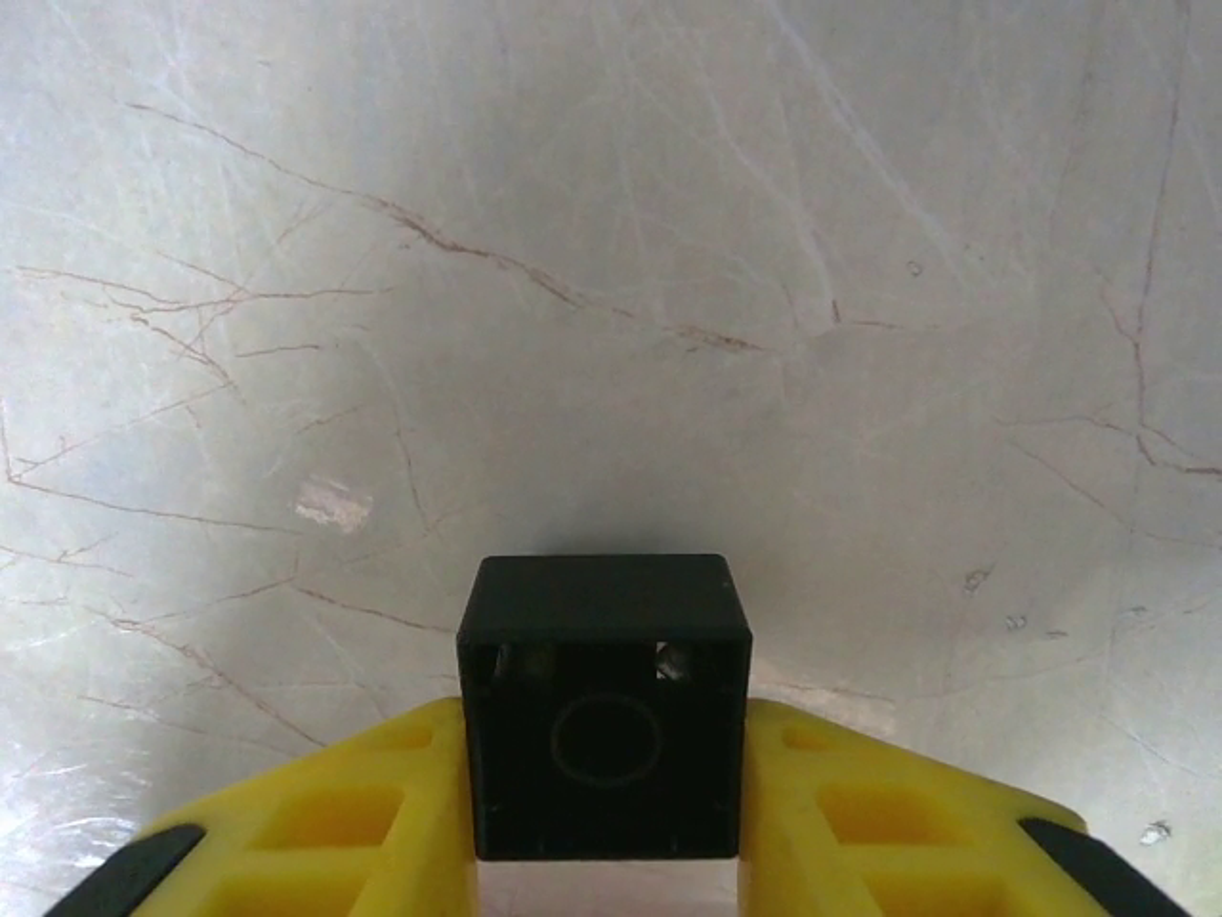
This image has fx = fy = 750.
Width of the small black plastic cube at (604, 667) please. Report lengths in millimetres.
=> 31 mm
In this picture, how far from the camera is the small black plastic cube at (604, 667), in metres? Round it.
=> 0.08 m
